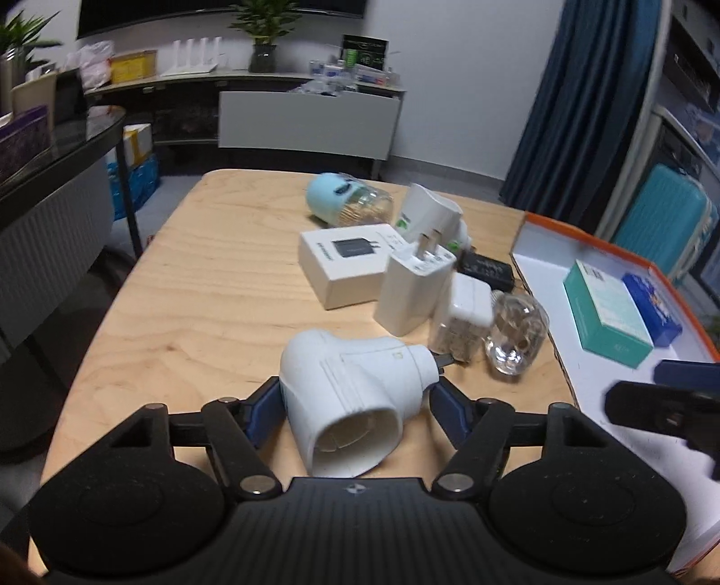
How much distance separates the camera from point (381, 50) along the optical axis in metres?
1.083

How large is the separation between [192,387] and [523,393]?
0.192 m

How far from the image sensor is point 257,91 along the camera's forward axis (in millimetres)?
877

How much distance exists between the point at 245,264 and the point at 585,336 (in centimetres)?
27.2

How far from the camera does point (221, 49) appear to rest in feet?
3.405

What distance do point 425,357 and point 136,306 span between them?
0.595 ft

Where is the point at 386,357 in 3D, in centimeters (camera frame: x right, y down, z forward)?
(1.1, 1.9, 12.8)

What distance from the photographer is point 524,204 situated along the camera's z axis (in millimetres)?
1320

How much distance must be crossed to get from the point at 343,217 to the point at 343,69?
3.665 ft

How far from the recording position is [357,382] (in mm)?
111

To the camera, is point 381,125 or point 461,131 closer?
point 381,125

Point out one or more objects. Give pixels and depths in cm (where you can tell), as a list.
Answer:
- dark counter [59, 149]
- wooden table [202, 292]: 20.8 cm
- white plug-in socket adapter [356, 395]: 10.7 cm
- white charger box [342, 261]: 21.3 cm
- black charger [486, 270]: 25.0 cm
- blue-capped jar [346, 197]: 25.8 cm

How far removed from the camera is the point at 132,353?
160mm

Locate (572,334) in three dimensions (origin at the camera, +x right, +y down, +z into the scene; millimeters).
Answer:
(179, 23, 238)

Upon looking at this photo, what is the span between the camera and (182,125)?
104.0 centimetres

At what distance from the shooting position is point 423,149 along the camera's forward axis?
1.523 m

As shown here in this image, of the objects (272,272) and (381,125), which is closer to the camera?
(272,272)

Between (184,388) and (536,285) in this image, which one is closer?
(184,388)
